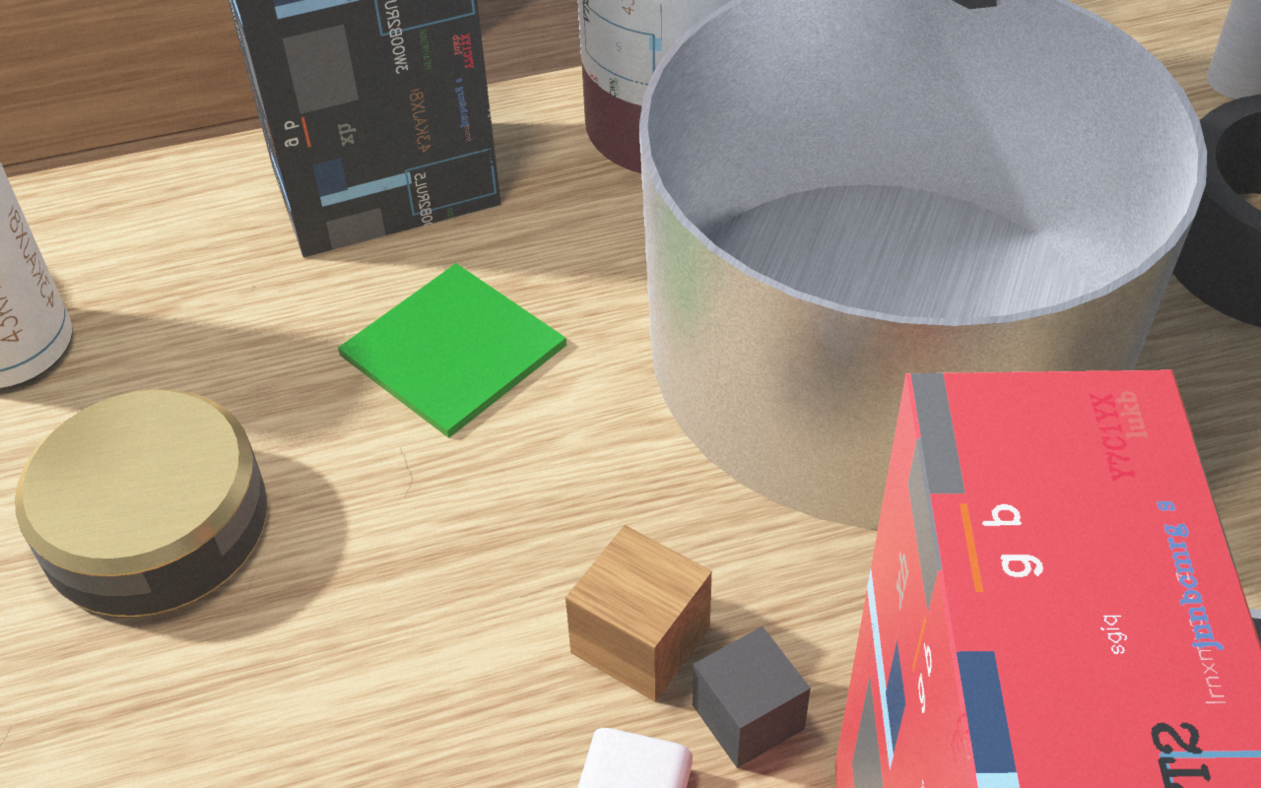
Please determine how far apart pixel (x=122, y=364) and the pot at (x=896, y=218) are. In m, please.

About 0.340 m.

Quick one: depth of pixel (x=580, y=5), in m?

About 0.653 m.

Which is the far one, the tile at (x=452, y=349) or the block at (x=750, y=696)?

The tile.

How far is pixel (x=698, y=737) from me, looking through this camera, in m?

About 0.500 m.

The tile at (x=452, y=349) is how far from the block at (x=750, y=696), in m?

About 0.210 m.

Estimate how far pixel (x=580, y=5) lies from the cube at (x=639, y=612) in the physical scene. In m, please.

About 0.294 m.

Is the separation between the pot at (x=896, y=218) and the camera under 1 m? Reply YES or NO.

YES.

